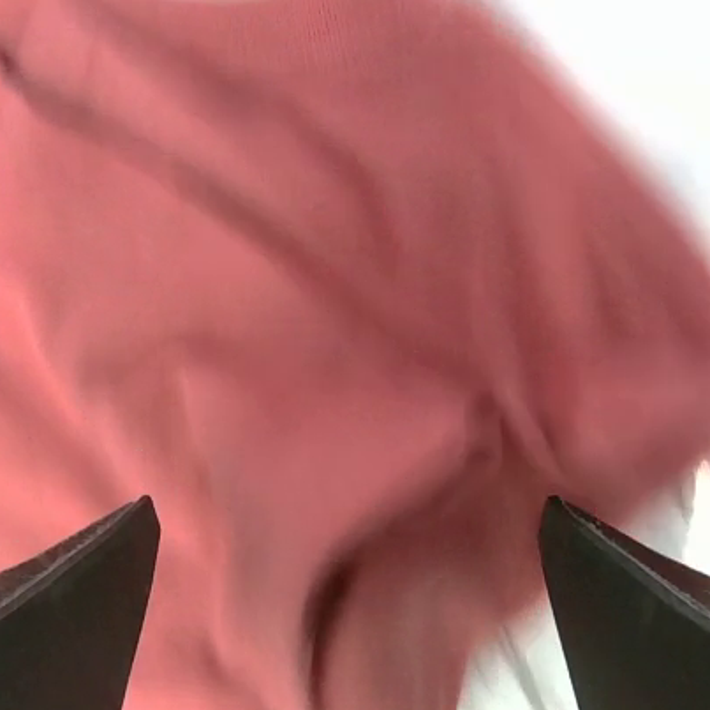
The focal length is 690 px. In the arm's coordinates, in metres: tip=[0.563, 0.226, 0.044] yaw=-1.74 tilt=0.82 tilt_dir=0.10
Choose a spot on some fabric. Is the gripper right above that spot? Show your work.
Fabric: pixel (305, 272)
Going straight down, the gripper lands at: (365, 505)
Offset right in the picture ≈ -0.015 m
Offset up in the picture ≈ 0.056 m
Picture right, in the arm's axes = (cos(yaw), sin(yaw)) = (cos(-1.74), sin(-1.74)) = (-0.168, -0.986)
Picture up, in the arm's axes = (-sin(yaw), cos(yaw)) = (0.986, -0.168)
Move = offset right × picture right + offset up × picture up = -0.015 × (-0.168, -0.986) + 0.056 × (0.986, -0.168) = (0.058, 0.005) m
Target = tip + move = (0.563, 0.226) + (0.058, 0.005) = (0.621, 0.231) m
Distance to move = √(0.058² + 0.005²) = 0.058 m
Lined up (within 0.02 m)? 0.058 ≥ 0.02, so no
